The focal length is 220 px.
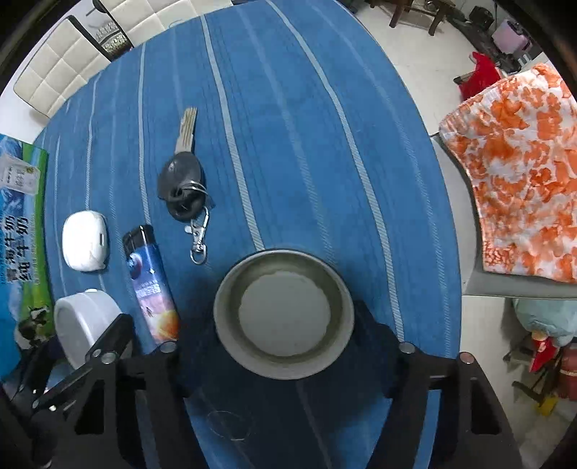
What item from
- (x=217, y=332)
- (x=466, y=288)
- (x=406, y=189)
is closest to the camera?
(x=217, y=332)

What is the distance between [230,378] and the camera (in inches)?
4.80

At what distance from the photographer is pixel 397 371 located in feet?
0.200

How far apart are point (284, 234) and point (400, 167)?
80 millimetres

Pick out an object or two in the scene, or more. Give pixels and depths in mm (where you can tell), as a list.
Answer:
- orange-and-white blanket (523, 180)
- shallow metal dish (285, 310): 98 mm
- case (85, 240)

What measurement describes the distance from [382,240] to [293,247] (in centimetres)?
5.0

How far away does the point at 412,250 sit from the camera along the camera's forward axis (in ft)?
0.376

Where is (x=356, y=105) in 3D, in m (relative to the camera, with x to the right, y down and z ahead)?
(0.045, -0.088, 0.116)

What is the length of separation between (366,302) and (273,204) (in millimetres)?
75

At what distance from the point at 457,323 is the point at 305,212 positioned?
12.9cm

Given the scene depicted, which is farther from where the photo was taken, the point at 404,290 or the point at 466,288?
the point at 466,288

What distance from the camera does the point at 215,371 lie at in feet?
0.402

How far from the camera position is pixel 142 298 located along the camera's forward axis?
11.6 centimetres

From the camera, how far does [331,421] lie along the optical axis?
0.119 metres

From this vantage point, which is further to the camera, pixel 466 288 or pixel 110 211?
pixel 466 288

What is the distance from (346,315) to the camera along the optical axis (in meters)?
0.092

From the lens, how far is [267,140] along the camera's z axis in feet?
0.392

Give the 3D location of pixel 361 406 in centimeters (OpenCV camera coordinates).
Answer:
(5.2, 11.2, 11.7)
